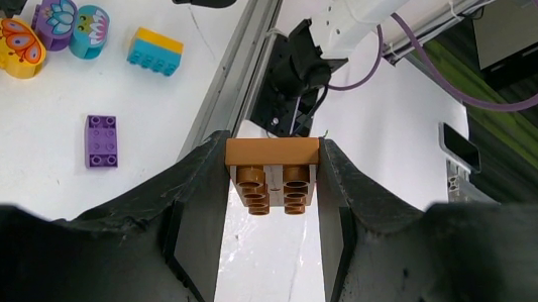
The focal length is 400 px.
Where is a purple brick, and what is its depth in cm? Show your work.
Pixel: (101, 141)
Opposite edges: (101, 115), (101, 167)
Size in pixels = 167 - 115 = 52 px
True size ≈ 6.1 cm
Depth = focal length · true size / size in pixels = 400 · 6.1 / 52 = 46.9 cm
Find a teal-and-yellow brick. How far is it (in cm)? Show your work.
Pixel: (154, 51)
Opposite edges: (132, 43), (180, 61)
Size in pixels = √((180 - 132)² + (61 - 43)²) = 51 px
True size ≈ 6.6 cm
Depth = focal length · true size / size in pixels = 400 · 6.6 / 51 = 51.8 cm
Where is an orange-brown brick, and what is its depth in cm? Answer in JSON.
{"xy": [272, 184], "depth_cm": 14.9}
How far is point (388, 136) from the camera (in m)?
0.806
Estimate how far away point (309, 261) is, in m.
0.576
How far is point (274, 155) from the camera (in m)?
0.133
